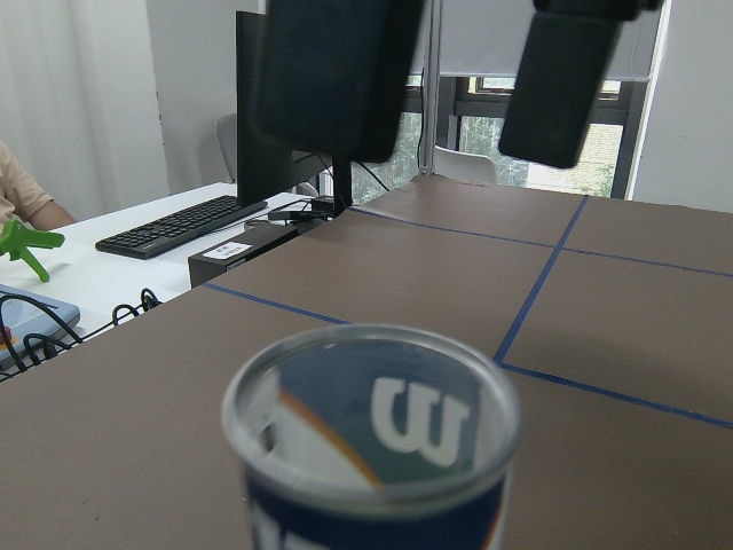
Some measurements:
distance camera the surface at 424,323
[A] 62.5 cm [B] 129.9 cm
A
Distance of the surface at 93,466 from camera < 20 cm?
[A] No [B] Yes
A
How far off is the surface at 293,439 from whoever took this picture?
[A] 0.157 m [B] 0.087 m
A
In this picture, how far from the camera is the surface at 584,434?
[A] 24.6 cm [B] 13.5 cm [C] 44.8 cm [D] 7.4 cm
C
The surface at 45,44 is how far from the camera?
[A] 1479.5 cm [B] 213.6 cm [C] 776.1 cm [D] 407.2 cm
B
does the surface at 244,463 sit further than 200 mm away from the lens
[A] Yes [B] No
B
